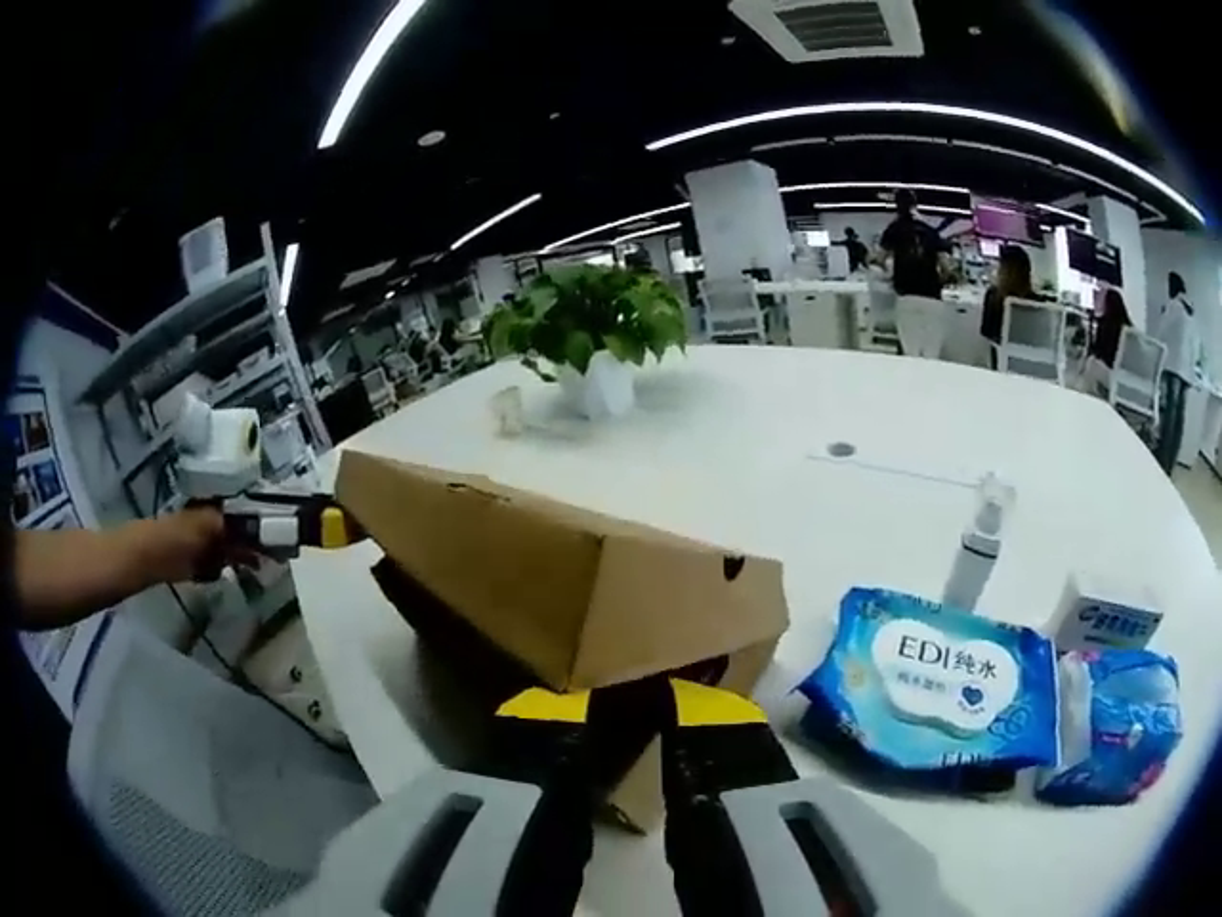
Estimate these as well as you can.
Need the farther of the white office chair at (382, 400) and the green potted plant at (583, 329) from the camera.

The white office chair

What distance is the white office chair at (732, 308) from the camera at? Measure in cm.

About 303.0 cm

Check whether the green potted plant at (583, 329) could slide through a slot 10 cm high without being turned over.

No

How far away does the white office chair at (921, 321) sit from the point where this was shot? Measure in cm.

About 200.1 cm

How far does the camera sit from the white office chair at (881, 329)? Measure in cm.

About 240.7 cm

